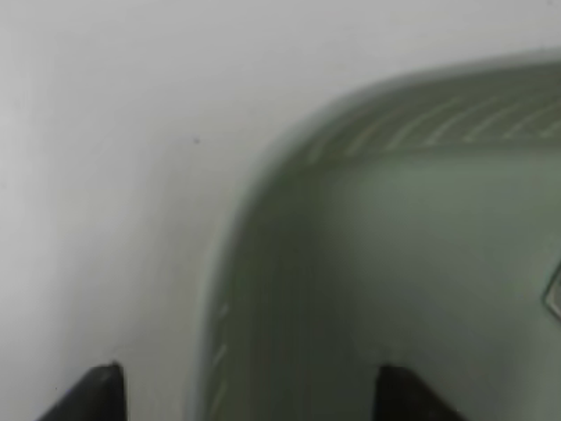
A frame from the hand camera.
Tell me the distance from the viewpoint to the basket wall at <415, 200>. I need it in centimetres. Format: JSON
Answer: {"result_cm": 16.3}
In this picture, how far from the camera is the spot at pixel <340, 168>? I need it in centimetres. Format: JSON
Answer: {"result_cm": 16.4}
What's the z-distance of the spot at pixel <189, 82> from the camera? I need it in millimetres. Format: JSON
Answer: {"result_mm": 168}
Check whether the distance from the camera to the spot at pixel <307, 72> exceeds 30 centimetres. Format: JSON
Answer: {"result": false}
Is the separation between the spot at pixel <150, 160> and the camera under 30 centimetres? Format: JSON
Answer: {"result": true}
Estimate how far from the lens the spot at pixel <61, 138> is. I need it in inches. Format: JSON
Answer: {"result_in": 6.5}
